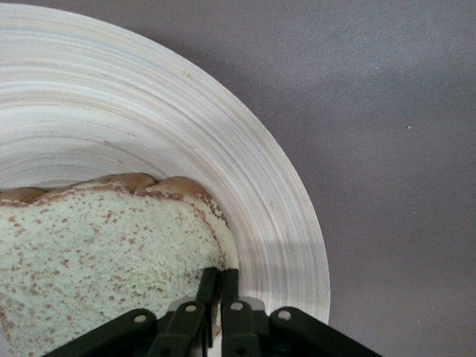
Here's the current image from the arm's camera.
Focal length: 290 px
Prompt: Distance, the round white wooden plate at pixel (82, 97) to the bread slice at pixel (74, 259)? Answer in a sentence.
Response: As the crow flies, the round white wooden plate at pixel (82, 97) to the bread slice at pixel (74, 259) is 8.0 centimetres.

